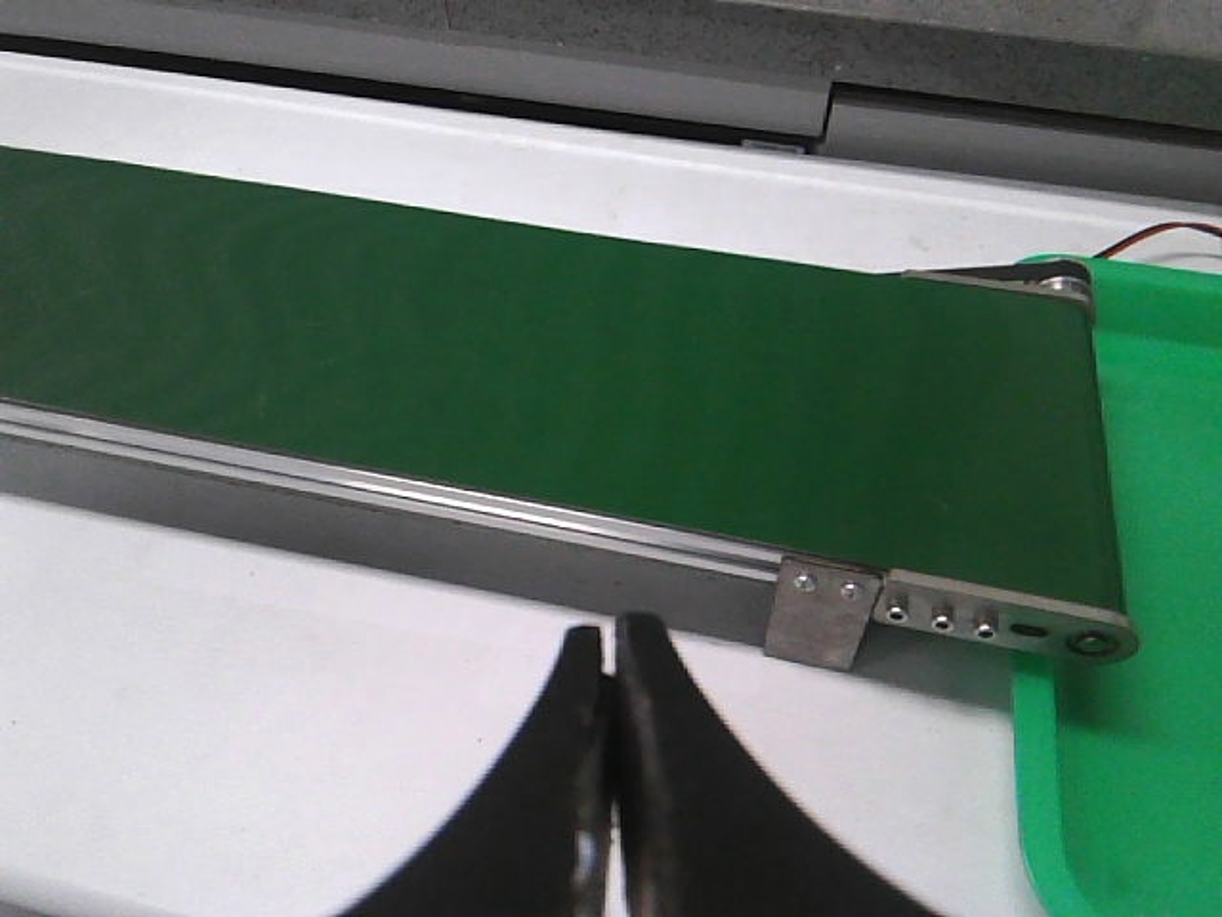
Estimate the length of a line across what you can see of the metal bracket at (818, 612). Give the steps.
True span ≈ 3.2 cm
Opposite edges: (774, 603), (868, 623)
Span in pixels = √((868 − 774)² + (623 − 603)²) = 96 px
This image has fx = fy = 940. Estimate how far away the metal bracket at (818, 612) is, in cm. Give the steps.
Distance from the camera = focal length × true span / span in pixels = 940 × 3.2 / 96 = 31.3 cm
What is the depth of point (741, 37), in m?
0.511
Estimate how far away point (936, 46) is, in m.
0.489
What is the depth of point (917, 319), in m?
0.383
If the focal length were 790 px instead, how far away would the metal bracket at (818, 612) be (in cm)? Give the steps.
Distance from the camera = focal length × true span / span in pixels = 790 × 3.2 / 96 = 26.3 cm
